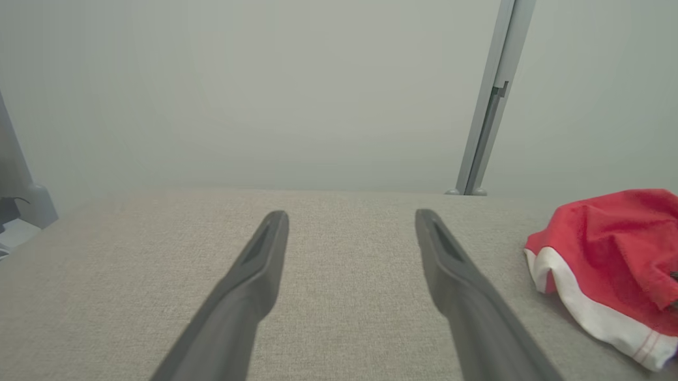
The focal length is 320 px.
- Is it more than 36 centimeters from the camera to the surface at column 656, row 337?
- no
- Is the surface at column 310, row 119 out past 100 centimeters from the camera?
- no
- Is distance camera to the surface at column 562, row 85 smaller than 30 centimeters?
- no
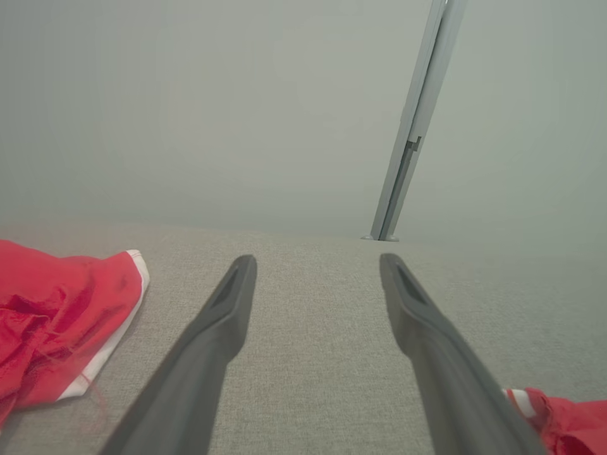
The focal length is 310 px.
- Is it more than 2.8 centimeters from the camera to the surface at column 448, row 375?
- yes
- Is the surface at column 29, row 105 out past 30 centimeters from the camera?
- yes
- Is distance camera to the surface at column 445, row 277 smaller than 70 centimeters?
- yes
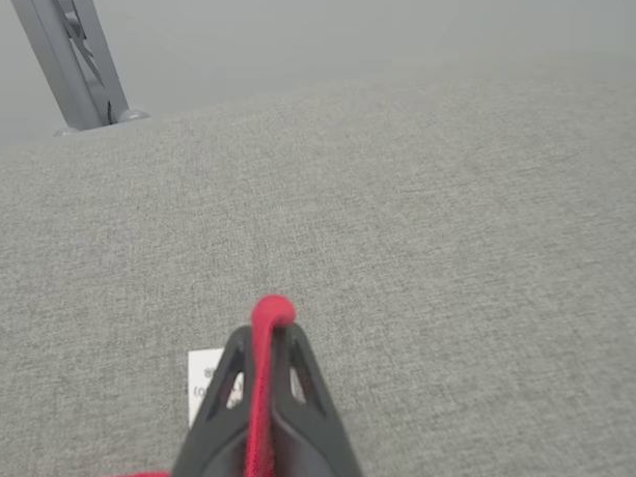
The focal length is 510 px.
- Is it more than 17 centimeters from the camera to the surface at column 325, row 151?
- yes
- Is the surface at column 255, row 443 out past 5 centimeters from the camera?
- yes
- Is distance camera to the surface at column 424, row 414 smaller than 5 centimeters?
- no
